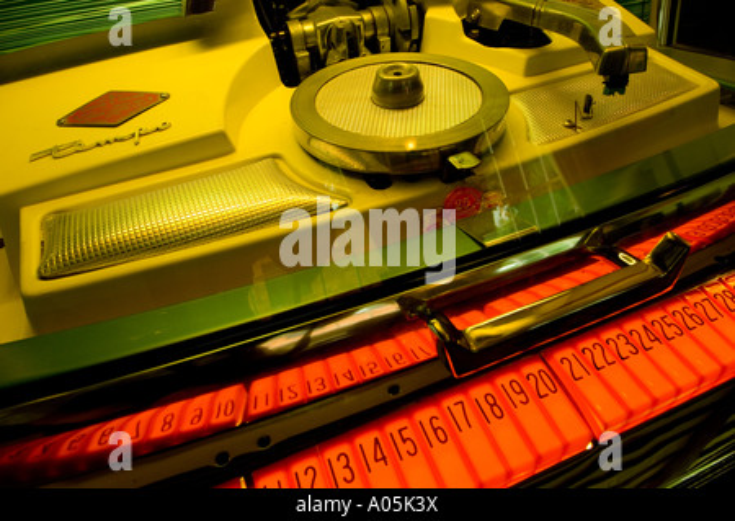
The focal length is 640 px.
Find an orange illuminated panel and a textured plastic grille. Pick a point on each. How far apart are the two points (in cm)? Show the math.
Orange illuminated panel: at (502, 430), depth: about 40.3 cm
Textured plastic grille: at (170, 218), depth: about 43.7 cm
Offset across the image: about 25.9 cm
Depth offset = 43.7 - 40.3 = 3.4 cm
Straight-line distance = sqrt(offset across the image^2 + depth offset^2) = sqrt(25.9^2 + 3.4^2) = 26.1 cm
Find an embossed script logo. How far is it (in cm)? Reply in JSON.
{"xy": [95, 144], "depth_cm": 49.2}
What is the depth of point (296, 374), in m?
0.384
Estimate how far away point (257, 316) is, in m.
0.372
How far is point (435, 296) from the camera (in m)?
0.397
